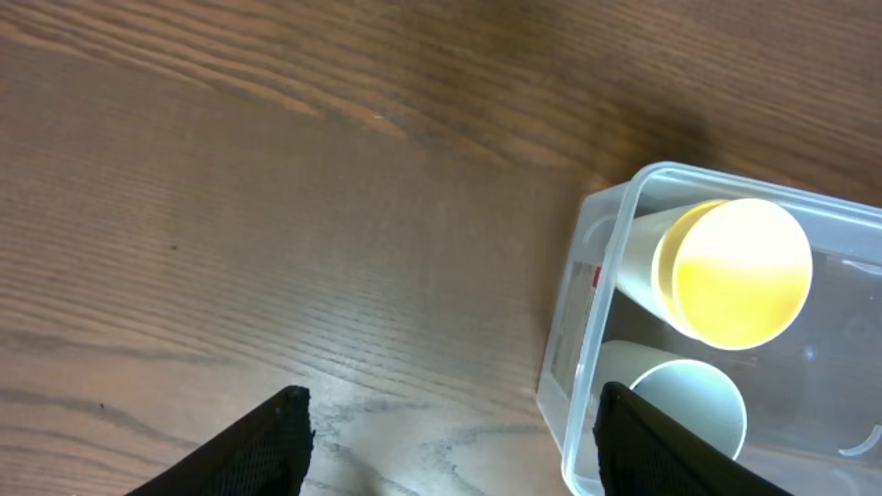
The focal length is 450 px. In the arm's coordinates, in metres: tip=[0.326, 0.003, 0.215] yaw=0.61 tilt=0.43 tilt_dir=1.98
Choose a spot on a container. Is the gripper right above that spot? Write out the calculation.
Container: pixel (806, 378)
Where the gripper would land: (414, 284)
Gap right in the picture ≈ 0.308 m
Gap up in the picture ≈ -0.074 m
Picture right, in the arm's axes = (cos(yaw), sin(yaw)) = (cos(0.61), sin(0.61)) = (0.820, 0.573)
Picture up, in the arm's axes = (-sin(yaw), cos(yaw)) = (-0.573, 0.820)
Move = gap right × picture right + gap up × picture up = 0.308 × (0.820, 0.573) + (-0.074) × (-0.573, 0.820) = (0.295, 0.116) m
Target = tip + move = (0.326, 0.003) + (0.295, 0.116) = (0.621, 0.119) m
Length of the move = √(0.295² + 0.116²) = 0.317 m
Lined up (within 0.02 m)? 0.317 ≥ 0.02, so no
